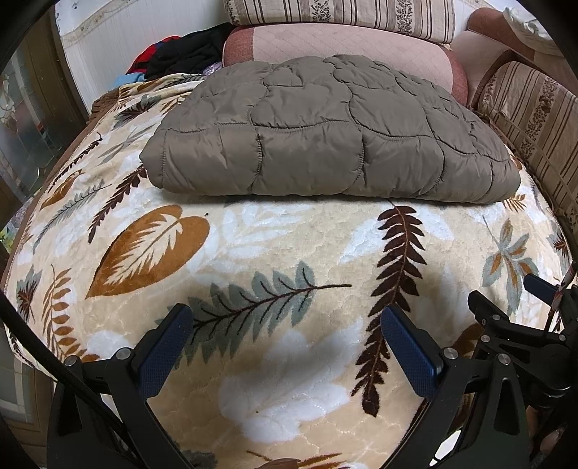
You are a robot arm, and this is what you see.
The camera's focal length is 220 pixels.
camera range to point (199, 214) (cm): 25.0
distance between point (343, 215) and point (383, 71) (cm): 24.2
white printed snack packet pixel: not in the image
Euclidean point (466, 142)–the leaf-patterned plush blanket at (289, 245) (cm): 26.1
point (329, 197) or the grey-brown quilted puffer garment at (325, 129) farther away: point (329, 197)
